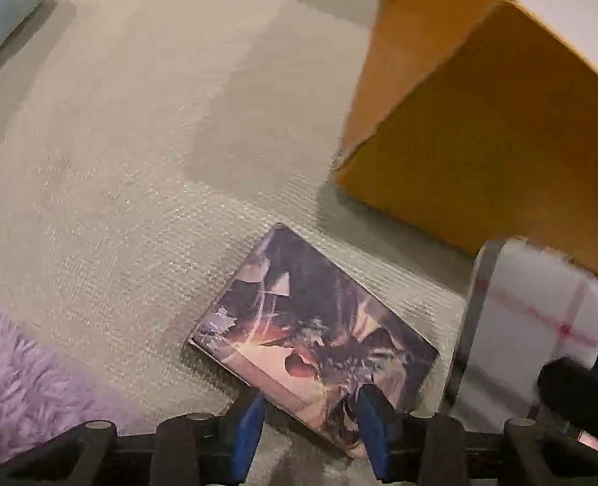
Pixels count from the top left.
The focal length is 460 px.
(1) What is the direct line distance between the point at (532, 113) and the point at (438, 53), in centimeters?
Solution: 3 cm
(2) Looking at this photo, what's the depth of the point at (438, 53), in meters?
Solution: 0.13 m
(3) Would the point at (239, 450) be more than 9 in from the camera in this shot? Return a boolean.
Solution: false
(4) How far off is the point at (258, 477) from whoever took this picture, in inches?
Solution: 5 in
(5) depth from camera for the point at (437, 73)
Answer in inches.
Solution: 5 in
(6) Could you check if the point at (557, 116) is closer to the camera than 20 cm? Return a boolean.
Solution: true
